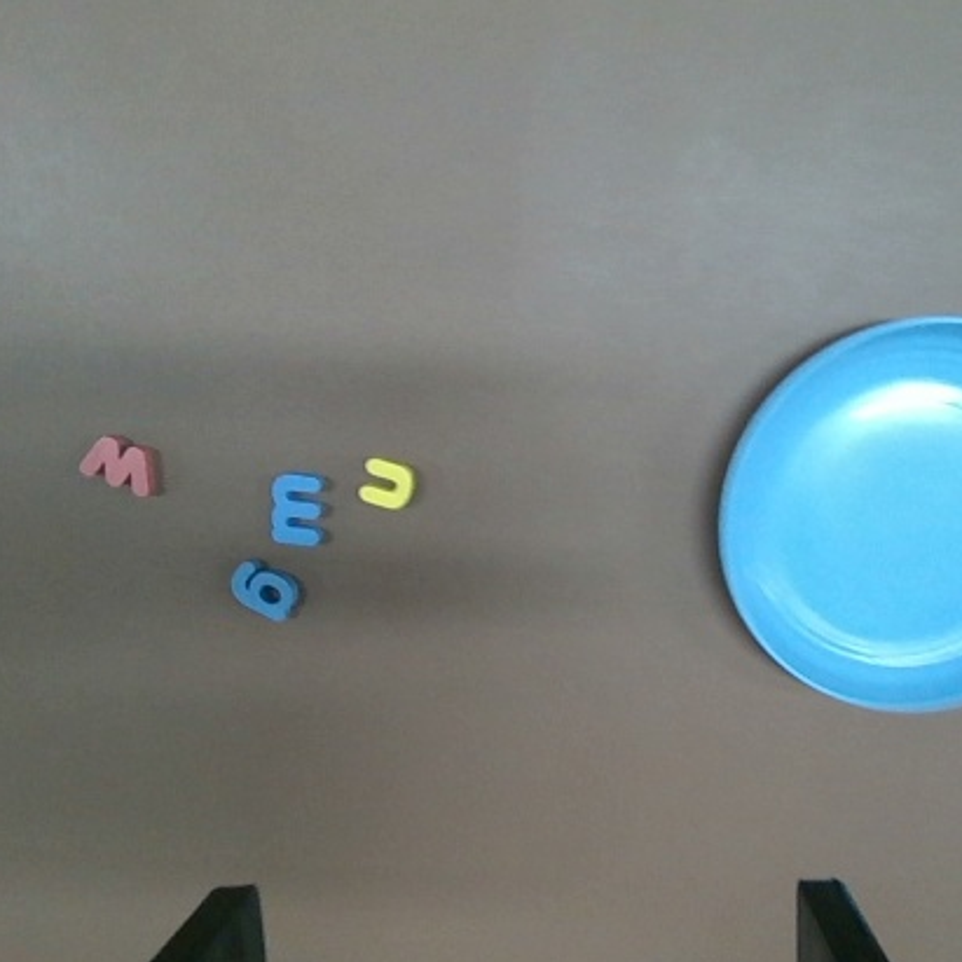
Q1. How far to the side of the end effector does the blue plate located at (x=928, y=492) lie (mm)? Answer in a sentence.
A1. Seen from the wrist camera, the blue plate is offset from the fingertips by 182 millimetres right.

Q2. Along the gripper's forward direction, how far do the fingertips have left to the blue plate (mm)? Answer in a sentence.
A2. The approach-axis offset between the TCP and the blue plate is 299 millimetres.

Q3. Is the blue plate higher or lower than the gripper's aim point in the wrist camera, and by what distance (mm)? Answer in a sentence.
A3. In gripper coordinates, the vertical delta from the gripper's pointing axis to the blue plate is 62 millimetres up.

